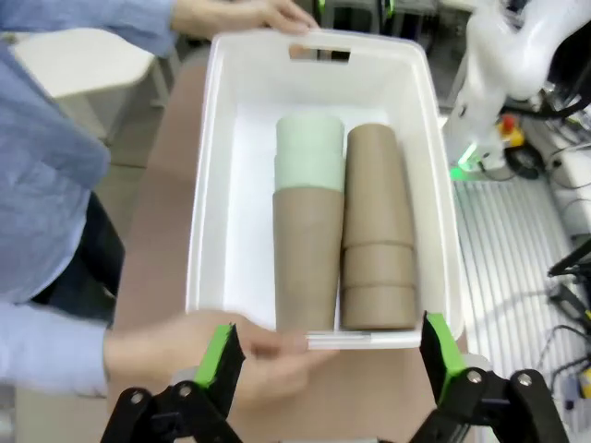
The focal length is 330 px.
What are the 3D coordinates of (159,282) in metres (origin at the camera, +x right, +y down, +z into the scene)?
(-0.221, 0.092, 0.540)

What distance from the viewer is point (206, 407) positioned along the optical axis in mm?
84

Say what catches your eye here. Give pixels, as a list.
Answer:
- stacked cups [308, 231]

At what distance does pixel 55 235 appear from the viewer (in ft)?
1.542

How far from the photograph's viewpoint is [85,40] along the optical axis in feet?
3.170

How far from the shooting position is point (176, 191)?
0.640 m

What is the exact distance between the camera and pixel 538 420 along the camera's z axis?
61mm

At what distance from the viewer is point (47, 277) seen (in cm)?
46.3

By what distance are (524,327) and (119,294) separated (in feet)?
2.882

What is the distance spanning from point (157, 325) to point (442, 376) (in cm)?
49.6

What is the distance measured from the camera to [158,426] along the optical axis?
0.083m

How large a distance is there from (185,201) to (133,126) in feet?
3.841

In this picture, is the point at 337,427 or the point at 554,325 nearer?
the point at 337,427

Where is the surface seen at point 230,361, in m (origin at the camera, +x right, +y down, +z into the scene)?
(-0.022, 0.050, 0.118)

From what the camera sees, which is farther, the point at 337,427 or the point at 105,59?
the point at 105,59

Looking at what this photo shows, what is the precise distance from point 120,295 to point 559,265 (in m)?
0.897

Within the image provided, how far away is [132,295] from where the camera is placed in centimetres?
52.1

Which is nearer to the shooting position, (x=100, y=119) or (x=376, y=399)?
(x=376, y=399)
